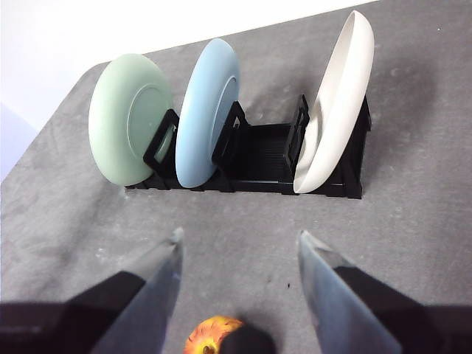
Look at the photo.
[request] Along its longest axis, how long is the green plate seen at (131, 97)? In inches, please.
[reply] 7.3 inches
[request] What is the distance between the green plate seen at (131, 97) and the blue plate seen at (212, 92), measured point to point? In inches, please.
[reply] 5.8 inches
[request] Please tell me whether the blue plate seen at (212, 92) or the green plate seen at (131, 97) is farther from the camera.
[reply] The green plate
